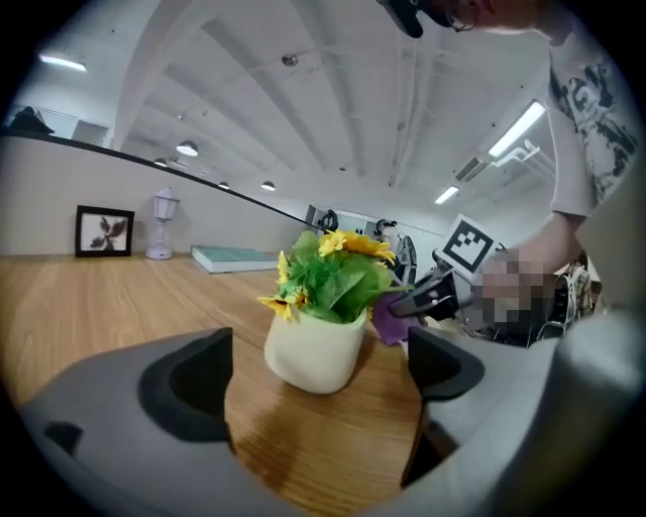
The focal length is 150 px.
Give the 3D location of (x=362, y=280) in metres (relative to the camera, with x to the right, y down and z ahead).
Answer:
(0.039, 0.023, 0.147)

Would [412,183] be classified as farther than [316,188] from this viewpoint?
No

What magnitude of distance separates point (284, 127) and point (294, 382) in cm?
476.6

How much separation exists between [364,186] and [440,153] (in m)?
2.970

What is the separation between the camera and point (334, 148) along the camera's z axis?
3.900m

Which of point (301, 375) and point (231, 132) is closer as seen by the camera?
point (301, 375)

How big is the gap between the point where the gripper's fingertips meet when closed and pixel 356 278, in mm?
54

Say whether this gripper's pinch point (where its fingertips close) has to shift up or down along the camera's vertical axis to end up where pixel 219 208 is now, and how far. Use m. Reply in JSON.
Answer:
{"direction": "up", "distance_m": 0.233}

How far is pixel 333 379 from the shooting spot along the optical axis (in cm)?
12.3

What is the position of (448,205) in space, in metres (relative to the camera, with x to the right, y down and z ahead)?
(4.301, -1.779, 4.210)

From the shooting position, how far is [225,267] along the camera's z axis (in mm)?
357

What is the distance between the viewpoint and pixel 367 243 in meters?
0.160

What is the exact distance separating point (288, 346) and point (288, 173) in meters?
6.739

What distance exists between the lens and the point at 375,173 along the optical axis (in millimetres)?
4595

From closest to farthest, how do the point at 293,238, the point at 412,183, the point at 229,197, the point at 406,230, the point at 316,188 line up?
the point at 229,197 < the point at 293,238 < the point at 412,183 < the point at 406,230 < the point at 316,188

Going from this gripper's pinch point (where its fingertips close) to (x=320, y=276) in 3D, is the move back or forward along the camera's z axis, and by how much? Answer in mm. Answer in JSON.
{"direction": "forward", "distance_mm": 43}

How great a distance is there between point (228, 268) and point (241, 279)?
5.6 cm

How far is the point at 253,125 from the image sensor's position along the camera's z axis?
3.112 m

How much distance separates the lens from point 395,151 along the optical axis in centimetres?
309.4

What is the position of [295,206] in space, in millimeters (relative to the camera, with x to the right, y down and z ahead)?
(-1170, -2097, 6049)

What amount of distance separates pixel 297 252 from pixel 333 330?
89mm

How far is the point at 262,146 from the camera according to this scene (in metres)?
3.991

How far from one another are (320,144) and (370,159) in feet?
5.039

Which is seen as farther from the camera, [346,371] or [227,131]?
[227,131]

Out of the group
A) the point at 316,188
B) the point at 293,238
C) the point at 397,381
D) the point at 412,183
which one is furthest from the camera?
the point at 316,188

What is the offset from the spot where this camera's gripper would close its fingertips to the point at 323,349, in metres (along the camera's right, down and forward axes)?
(-0.008, 0.029, 0.012)

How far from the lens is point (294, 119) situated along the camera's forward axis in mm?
2891
